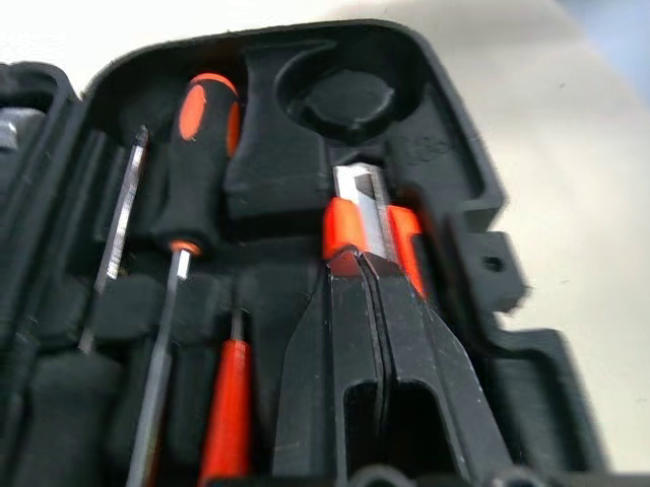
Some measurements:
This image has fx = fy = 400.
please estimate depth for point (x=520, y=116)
Somewhere near 6.7 inches.
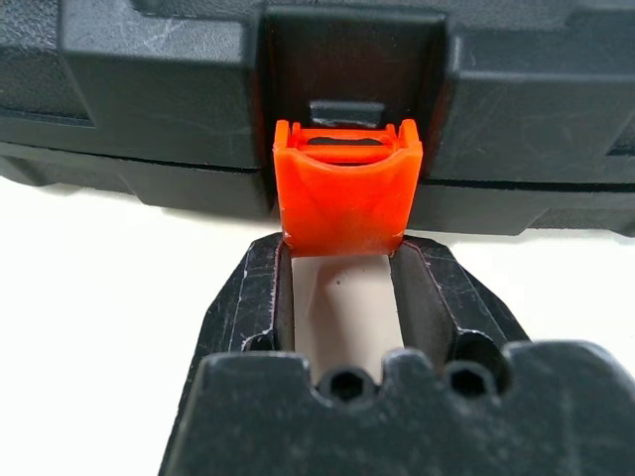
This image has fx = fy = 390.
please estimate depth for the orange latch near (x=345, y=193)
Somewhere near 3.2 inches.
